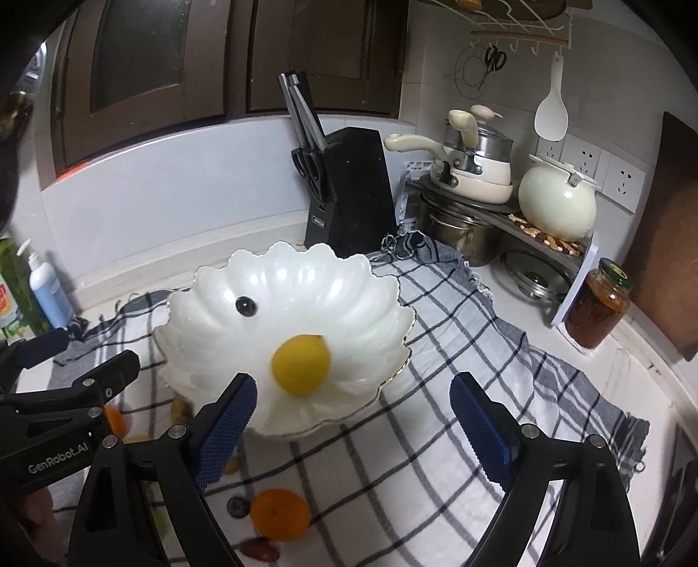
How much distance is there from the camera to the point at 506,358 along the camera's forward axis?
0.32m

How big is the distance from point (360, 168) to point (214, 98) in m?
0.28

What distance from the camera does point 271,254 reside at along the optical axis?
37.8cm

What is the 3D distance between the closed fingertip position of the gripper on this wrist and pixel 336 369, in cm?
17.6

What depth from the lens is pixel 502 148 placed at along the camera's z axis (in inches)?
15.18

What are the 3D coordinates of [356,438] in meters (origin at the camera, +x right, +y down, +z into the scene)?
(0.004, 0.136, 0.239)

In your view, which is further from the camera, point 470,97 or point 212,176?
point 470,97

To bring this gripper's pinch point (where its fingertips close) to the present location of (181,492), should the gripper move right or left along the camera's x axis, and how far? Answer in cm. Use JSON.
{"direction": "left", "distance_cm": 4.4}

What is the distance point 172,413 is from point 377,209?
432mm

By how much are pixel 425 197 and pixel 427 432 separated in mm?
447

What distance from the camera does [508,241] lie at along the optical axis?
49.5 cm

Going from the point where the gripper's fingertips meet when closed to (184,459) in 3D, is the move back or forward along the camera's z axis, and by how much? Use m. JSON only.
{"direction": "back", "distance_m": 0.072}

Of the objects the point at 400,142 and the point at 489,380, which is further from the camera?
the point at 400,142

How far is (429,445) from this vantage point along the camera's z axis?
23.4cm

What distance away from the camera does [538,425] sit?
0.785 feet

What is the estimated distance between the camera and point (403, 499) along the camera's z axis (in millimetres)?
190

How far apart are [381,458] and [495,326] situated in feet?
0.85

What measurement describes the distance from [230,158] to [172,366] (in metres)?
0.34

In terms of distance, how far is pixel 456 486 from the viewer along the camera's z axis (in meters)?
0.20

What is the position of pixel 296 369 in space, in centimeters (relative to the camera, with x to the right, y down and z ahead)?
(-5.4, 6.7, 24.9)

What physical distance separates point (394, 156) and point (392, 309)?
0.34m

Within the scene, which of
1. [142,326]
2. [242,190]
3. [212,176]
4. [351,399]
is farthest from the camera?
[242,190]

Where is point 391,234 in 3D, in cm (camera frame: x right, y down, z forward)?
(7.6, -12.7, 51.1)

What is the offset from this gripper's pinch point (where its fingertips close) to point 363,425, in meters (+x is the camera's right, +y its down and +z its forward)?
(0.010, 0.090, 0.122)

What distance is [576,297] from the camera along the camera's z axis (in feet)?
1.15

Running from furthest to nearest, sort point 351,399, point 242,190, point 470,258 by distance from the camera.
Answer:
1. point 470,258
2. point 242,190
3. point 351,399
